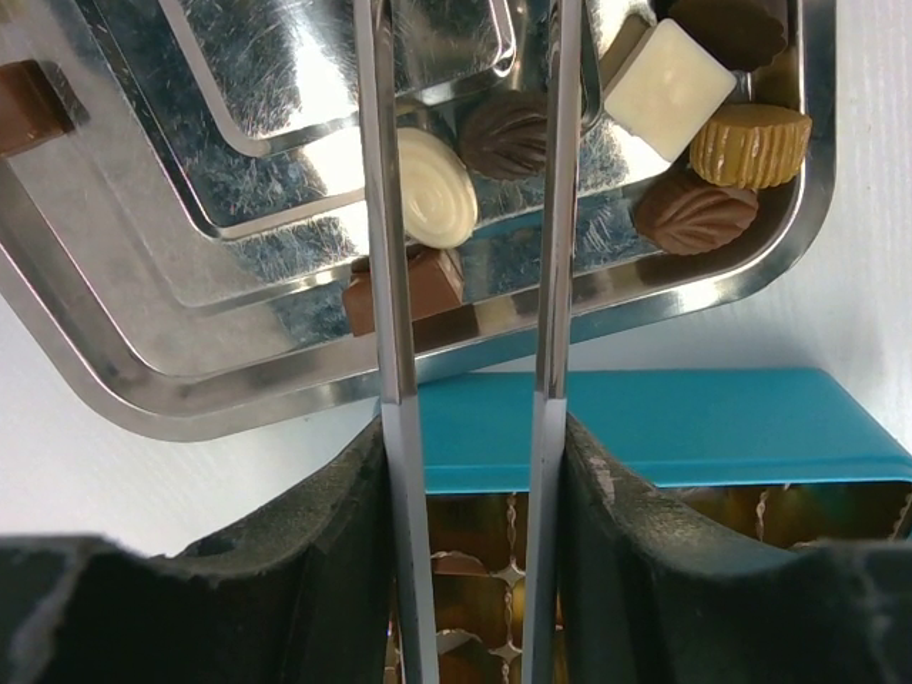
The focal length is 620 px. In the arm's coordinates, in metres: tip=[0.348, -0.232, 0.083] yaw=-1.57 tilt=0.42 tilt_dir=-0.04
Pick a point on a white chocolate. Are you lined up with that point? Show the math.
White chocolate: pixel (669, 89)
Going straight down, the gripper lands at: (474, 309)
Error right in the picture ≈ 0.053 m
Error up in the picture ≈ 0.071 m
Picture right, in the arm's axes = (cos(yaw), sin(yaw)) = (cos(-1.57), sin(-1.57)) = (0.001, -1.000)
Picture up, in the arm's axes = (-sin(yaw), cos(yaw)) = (1.000, 0.001)
Move = error right × picture right + error up × picture up = 0.053 × (0.001, -1.000) + 0.071 × (1.000, 0.001) = (0.071, -0.053) m
Target = tip + move = (0.348, -0.232) + (0.071, -0.053) = (0.419, -0.285) m
Distance to move = √(0.071² + (-0.053)²) = 0.089 m
Lined up (within 0.02 m)? 0.089 ≥ 0.02, so no
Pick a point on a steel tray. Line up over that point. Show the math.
Steel tray: pixel (161, 234)
Going straight down, the gripper lands at: (474, 309)
Error right in the picture ≈ -0.100 m
Error up in the picture ≈ 0.028 m
Picture right, in the arm's axes = (cos(yaw), sin(yaw)) = (cos(-1.57), sin(-1.57)) = (0.001, -1.000)
Picture up, in the arm's axes = (-sin(yaw), cos(yaw)) = (1.000, 0.001)
Move = error right × picture right + error up × picture up = -0.100 × (0.001, -1.000) + 0.028 × (1.000, 0.001) = (0.028, 0.100) m
Target = tip + move = (0.348, -0.232) + (0.028, 0.100) = (0.376, -0.132) m
Distance to move = √(0.028² + 0.100²) = 0.104 m
Lined up already (within 0.02 m)? 0.104 ≥ 0.02, so no
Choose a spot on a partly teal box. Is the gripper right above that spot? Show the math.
Partly teal box: pixel (707, 428)
Going straight down, the gripper lands at: (474, 309)
Error right in the picture ≈ 0.074 m
Error up in the picture ≈ -0.029 m
Picture right, in the arm's axes = (cos(yaw), sin(yaw)) = (cos(-1.57), sin(-1.57)) = (0.001, -1.000)
Picture up, in the arm's axes = (-sin(yaw), cos(yaw)) = (1.000, 0.001)
Move = error right × picture right + error up × picture up = 0.074 × (0.001, -1.000) + (-0.029) × (1.000, 0.001) = (-0.029, -0.074) m
Target = tip + move = (0.348, -0.232) + (-0.029, -0.074) = (0.319, -0.306) m
Distance to move = √((-0.029)² + (-0.074)²) = 0.079 m
Lined up (within 0.02 m)? 0.079 ≥ 0.02, so no
